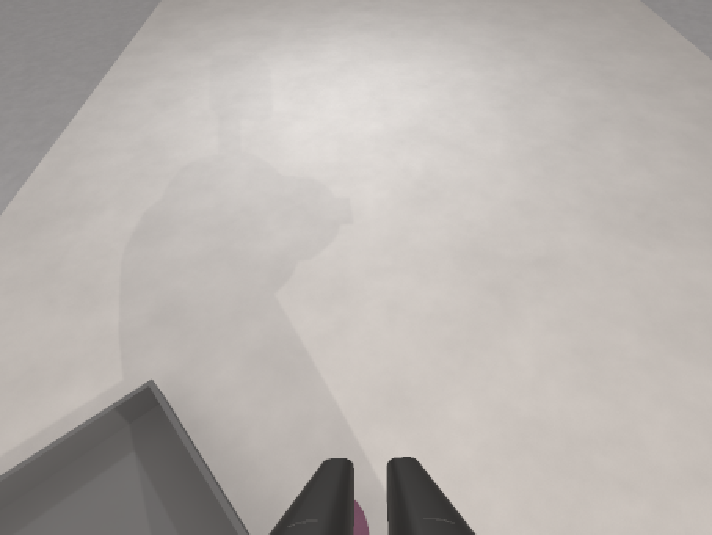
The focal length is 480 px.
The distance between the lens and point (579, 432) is 355 mm.
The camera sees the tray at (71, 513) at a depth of 343 mm.
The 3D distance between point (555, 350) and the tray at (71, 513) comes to 378 mm.
